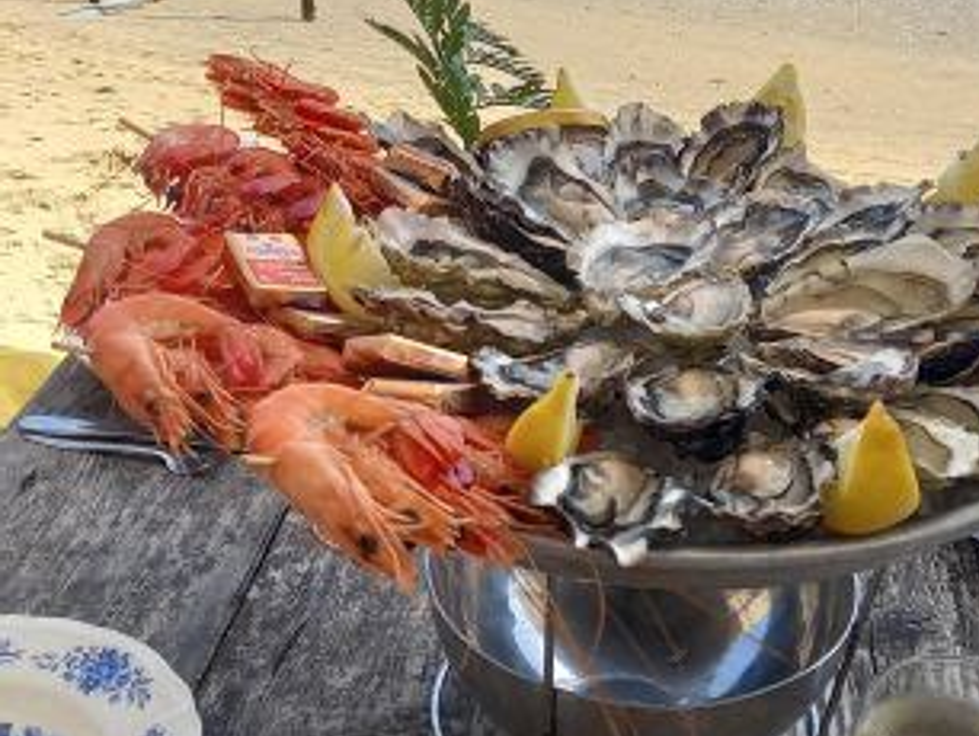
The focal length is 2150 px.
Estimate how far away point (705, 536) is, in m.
0.774
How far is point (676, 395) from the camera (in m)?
0.818
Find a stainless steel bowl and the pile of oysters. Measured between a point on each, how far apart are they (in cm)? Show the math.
Stainless steel bowl: at (638, 664), depth ≈ 91.1 cm
Pile of oysters: at (721, 315), depth ≈ 84.9 cm
Offset in the image plane ≈ 15.2 cm
Depth offset = 91.1 - 84.9 = 6.2 cm
Distance = √(offset in the image plane² + depth offset²) = √(15.2² + 6.2²) = 16.4 cm
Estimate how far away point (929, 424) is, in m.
0.817
